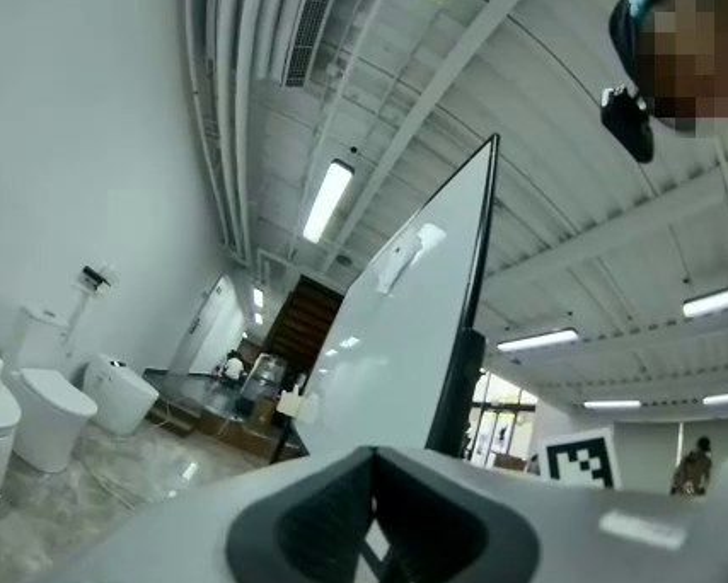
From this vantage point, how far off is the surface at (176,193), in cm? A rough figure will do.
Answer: I'd estimate 202 centimetres.
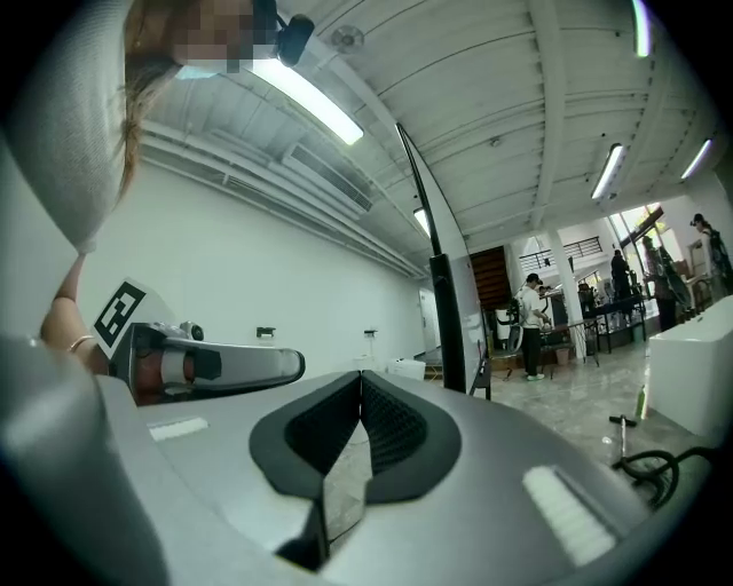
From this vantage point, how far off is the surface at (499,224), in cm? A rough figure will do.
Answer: I'd estimate 286 centimetres.
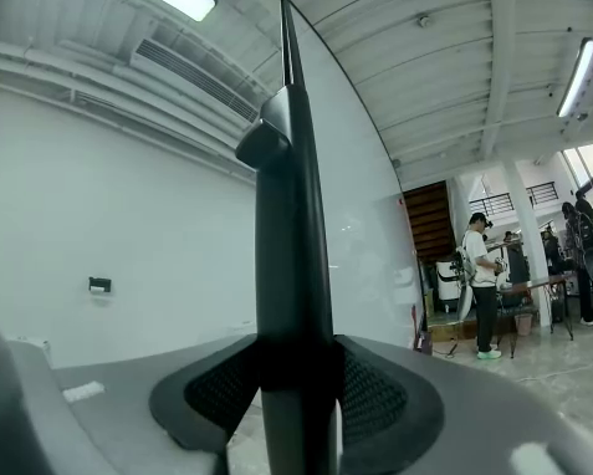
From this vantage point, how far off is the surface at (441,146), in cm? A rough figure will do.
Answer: I'd estimate 224 centimetres.
